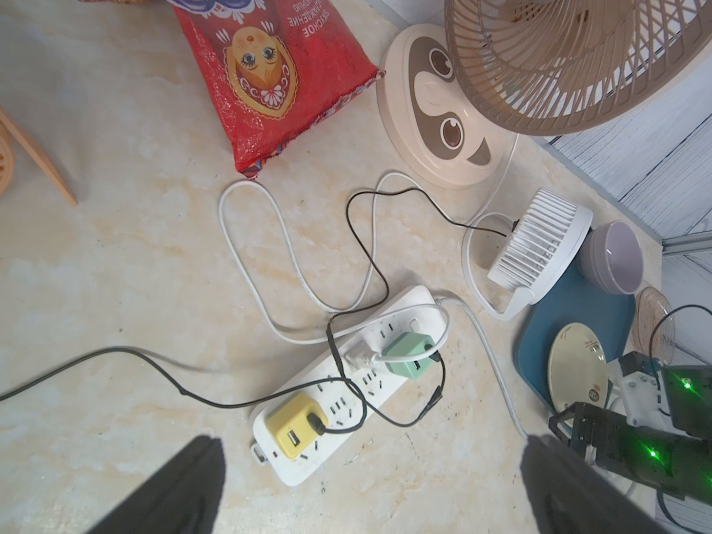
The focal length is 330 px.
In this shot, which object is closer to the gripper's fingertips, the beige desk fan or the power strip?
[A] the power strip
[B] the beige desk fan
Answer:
A
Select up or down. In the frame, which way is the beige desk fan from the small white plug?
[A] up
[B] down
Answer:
A
